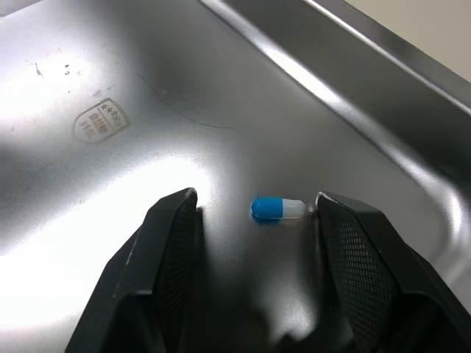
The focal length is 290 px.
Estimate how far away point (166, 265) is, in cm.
6.4
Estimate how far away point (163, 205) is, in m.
0.09
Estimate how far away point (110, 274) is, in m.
0.06
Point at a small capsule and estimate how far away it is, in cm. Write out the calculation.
Pixel: (266, 207)
Edge pixels: (250, 208), (305, 208)
Size in pixels = 305 - 250 = 55 px
Real size ~ 2.0 cm
Depth = focal length * real size / size in pixels = 290 * 2.0 / 55 = 10.5 cm
